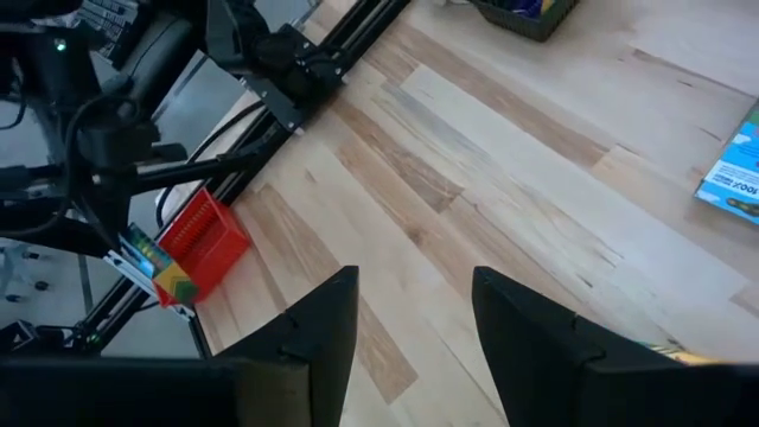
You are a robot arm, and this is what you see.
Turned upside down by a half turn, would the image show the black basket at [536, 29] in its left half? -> yes
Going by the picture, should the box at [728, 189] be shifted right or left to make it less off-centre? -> left
